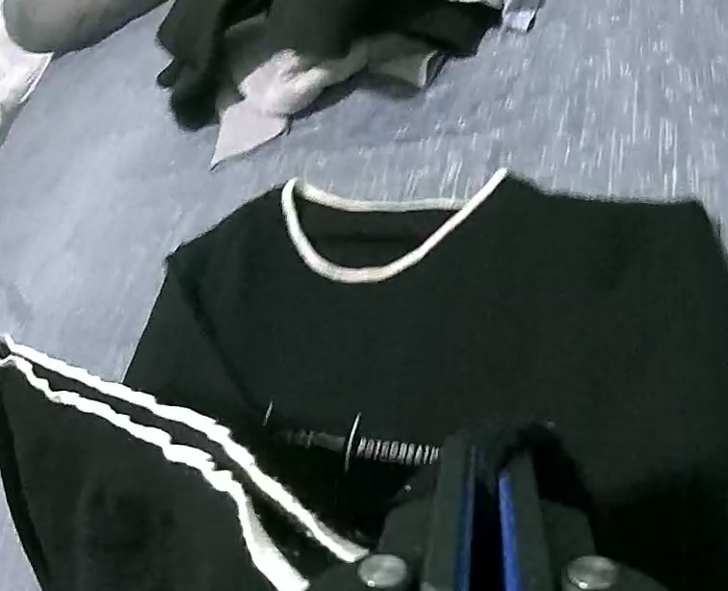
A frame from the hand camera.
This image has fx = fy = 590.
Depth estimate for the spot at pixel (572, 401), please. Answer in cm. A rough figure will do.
25
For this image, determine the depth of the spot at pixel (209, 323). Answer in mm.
420
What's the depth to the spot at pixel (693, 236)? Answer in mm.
244
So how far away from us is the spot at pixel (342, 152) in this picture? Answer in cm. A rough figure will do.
43
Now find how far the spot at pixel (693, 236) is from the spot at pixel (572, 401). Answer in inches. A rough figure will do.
4
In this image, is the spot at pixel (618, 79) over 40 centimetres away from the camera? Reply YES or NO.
NO.
